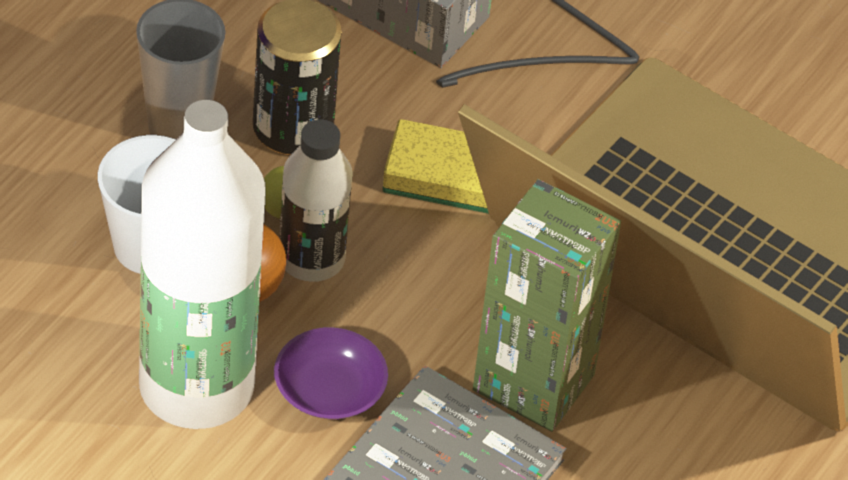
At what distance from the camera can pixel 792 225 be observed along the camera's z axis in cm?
298.0

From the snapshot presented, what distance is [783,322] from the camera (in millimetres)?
2719

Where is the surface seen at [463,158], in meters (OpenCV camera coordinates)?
(0.032, -0.065, 2.981)

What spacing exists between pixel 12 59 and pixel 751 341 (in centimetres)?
66.9

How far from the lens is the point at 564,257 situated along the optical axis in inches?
106.83

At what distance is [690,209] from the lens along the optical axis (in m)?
2.982

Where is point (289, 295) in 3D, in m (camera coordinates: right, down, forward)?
(-0.105, 0.043, 2.916)

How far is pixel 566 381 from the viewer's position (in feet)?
9.236

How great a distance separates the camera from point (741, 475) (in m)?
2.836

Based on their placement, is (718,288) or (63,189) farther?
(63,189)

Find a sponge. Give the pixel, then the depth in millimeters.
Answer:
[432,167], 2973 millimeters

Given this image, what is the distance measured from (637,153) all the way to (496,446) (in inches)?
12.69

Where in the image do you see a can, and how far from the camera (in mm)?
(294, 71), 2923 mm

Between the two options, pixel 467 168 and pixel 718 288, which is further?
pixel 467 168

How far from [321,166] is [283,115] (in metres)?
0.141

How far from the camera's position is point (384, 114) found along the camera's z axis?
304.1cm

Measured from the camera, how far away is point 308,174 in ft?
9.317

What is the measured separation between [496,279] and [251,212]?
0.206 meters
